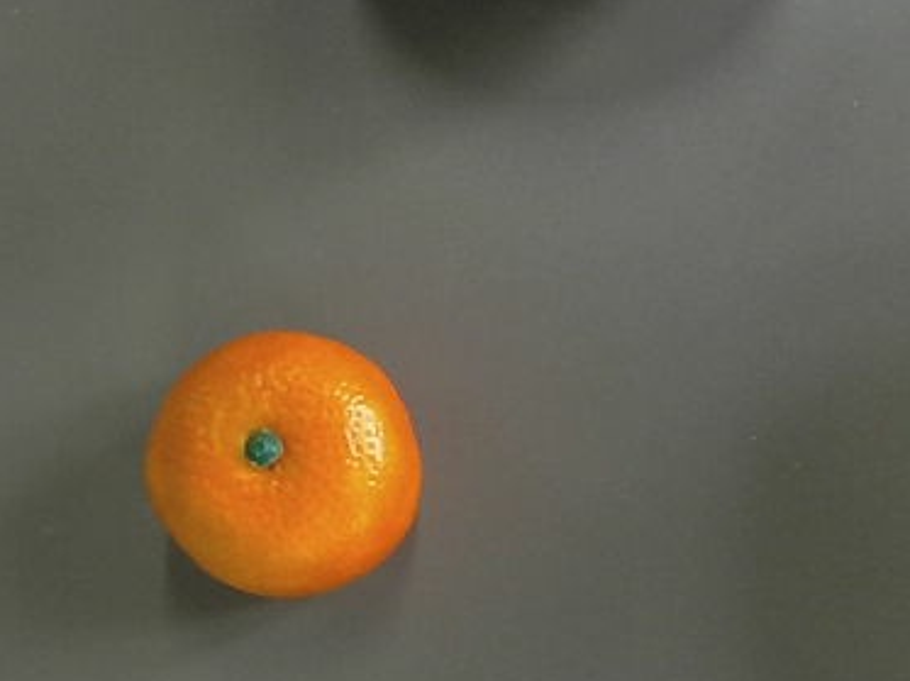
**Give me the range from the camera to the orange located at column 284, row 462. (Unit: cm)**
Looks like 28.1 cm.

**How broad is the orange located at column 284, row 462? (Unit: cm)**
Around 6.8 cm across.

